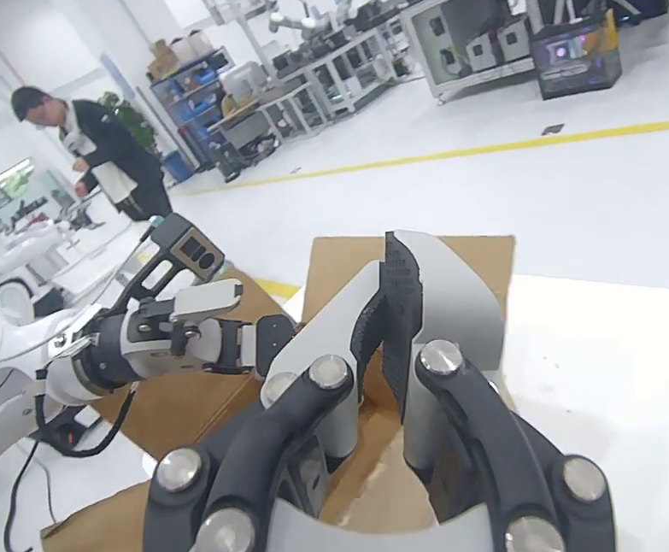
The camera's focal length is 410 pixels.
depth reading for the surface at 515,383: 0.5 meters.
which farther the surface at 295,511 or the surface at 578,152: The surface at 578,152.
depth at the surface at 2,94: 5.2 meters.
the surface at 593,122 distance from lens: 2.1 meters.
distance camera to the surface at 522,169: 2.1 meters.
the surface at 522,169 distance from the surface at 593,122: 0.5 meters.
